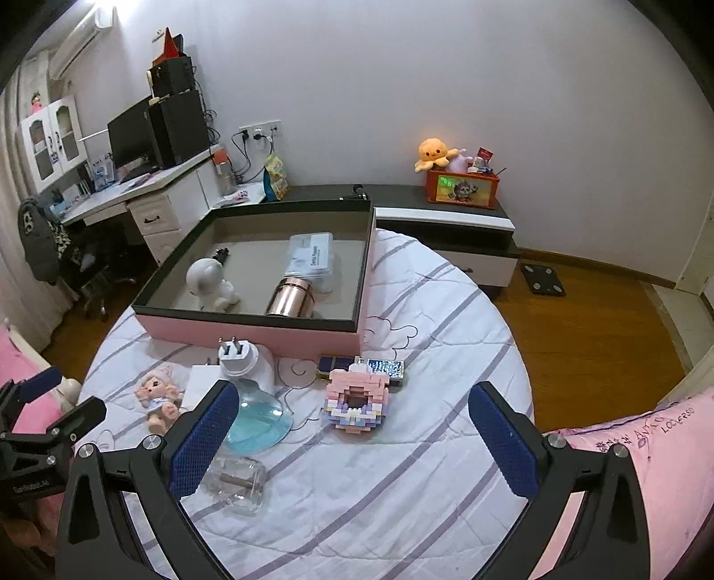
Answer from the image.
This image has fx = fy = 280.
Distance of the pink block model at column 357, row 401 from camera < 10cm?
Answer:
No.
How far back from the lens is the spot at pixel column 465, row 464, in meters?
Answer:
Around 0.183m.
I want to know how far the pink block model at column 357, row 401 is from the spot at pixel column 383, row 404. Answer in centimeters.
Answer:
Around 2.2cm.
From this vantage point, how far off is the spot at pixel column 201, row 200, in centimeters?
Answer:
Around 118.7cm.
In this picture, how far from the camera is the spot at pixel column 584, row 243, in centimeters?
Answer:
Around 131.7cm.
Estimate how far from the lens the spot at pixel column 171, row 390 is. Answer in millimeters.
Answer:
Around 219mm.
